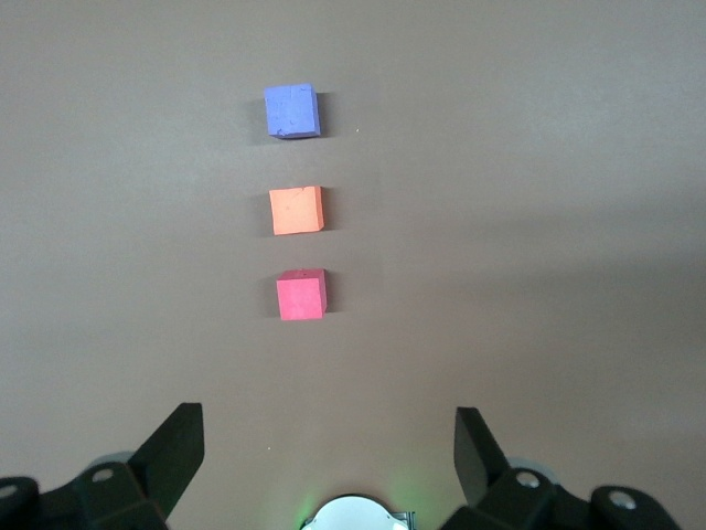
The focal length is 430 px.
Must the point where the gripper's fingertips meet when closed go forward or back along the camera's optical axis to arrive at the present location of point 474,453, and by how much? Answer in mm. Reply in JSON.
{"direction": "back", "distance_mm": 40}

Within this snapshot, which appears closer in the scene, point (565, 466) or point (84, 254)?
point (84, 254)

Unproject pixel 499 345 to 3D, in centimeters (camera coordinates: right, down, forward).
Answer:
(22.2, 11.7, 66.4)

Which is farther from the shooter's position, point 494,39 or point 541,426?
point 541,426

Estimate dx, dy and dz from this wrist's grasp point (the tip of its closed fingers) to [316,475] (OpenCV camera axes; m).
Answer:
(-0.059, 0.289, 0.562)

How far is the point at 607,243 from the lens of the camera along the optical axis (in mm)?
624

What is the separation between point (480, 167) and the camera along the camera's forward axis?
60.7cm

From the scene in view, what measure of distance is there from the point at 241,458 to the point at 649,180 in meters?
0.77

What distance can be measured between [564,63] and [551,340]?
39.9 centimetres

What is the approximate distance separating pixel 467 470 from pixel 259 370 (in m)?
0.59

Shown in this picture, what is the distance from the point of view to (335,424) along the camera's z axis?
0.70 meters

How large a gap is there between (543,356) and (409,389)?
0.705 ft

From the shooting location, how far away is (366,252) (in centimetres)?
64.0

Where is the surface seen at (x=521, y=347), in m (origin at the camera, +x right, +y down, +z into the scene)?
(0.256, 0.121, 0.663)

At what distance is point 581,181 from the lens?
606 mm

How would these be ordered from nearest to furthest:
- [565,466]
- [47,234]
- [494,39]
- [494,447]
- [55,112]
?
[494,447], [494,39], [55,112], [47,234], [565,466]

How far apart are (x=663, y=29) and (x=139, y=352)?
2.924 ft

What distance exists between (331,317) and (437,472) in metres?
0.32

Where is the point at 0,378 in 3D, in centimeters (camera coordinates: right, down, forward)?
(-59.4, 18.1, 70.8)

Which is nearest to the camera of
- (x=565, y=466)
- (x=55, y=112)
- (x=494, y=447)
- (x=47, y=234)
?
(x=494, y=447)

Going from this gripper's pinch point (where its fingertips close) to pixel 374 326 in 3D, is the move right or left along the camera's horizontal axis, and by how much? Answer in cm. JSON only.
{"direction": "right", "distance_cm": 3.8}

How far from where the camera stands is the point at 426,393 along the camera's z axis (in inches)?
27.01

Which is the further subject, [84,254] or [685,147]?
[84,254]

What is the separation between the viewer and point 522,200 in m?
0.61

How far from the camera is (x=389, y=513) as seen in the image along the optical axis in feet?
2.41

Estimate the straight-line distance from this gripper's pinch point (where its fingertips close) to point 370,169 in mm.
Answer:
496

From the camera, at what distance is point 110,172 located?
62.8cm
